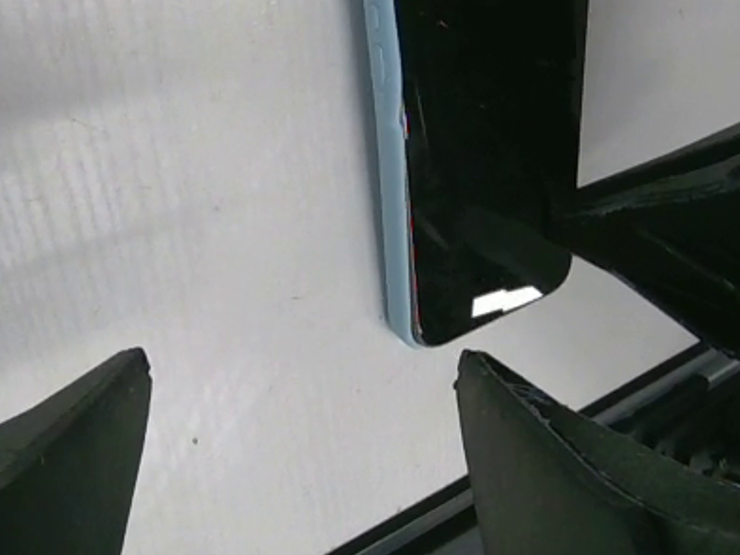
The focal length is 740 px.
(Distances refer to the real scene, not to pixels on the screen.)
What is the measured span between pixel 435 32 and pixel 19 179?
125mm

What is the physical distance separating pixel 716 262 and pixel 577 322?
124 millimetres

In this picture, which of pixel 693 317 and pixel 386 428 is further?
pixel 386 428

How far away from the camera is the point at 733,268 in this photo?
0.792 feet

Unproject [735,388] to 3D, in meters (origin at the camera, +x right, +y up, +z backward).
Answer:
(0.235, -0.072, -0.493)

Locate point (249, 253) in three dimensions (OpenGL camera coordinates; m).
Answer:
(-0.039, 0.008, -0.233)

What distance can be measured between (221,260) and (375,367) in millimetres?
89

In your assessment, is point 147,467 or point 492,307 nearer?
point 147,467

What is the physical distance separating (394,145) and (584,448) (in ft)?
0.51

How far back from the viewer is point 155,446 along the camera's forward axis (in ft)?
0.79

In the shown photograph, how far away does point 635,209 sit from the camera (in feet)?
0.84

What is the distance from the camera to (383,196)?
0.25m

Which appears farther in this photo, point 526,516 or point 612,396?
point 612,396

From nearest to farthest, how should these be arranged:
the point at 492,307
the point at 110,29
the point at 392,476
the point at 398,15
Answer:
the point at 110,29 → the point at 398,15 → the point at 492,307 → the point at 392,476

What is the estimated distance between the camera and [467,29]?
0.746 feet

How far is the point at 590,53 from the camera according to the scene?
0.29m

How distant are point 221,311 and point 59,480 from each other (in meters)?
0.14

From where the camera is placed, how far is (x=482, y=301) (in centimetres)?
28.6

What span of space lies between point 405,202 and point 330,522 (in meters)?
0.15

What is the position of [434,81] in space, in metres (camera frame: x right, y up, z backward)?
(0.019, 0.060, -0.229)

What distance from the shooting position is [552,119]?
26.4 cm

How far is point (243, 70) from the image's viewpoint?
0.21 meters

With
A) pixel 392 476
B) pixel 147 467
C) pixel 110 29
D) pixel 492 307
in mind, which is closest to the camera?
pixel 110 29
